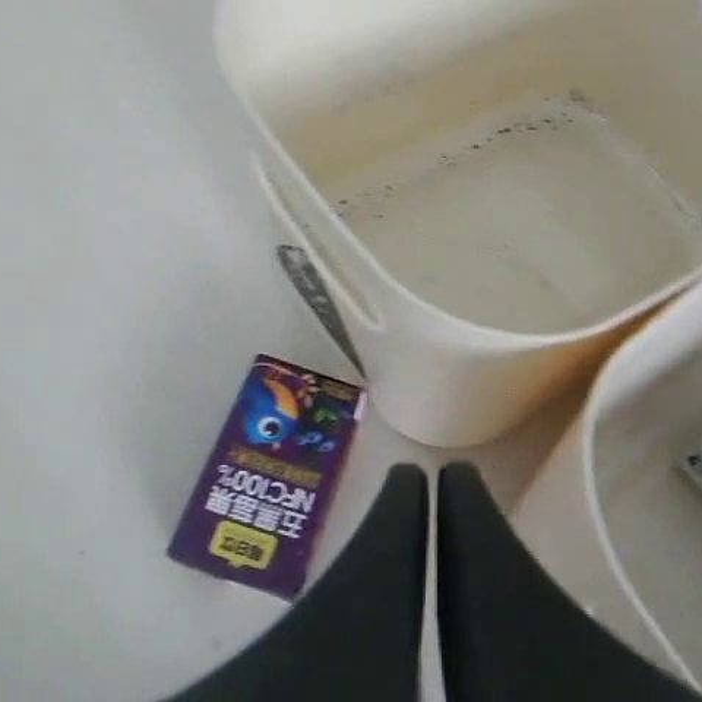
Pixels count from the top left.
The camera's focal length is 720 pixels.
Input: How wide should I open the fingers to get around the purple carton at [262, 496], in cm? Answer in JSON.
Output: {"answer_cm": 5.0}
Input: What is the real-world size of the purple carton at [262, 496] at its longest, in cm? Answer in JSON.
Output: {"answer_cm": 8.5}
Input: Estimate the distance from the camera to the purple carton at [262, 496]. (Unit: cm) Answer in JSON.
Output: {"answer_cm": 27.8}
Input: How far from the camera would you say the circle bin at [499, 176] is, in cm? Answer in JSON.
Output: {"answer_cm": 40.7}
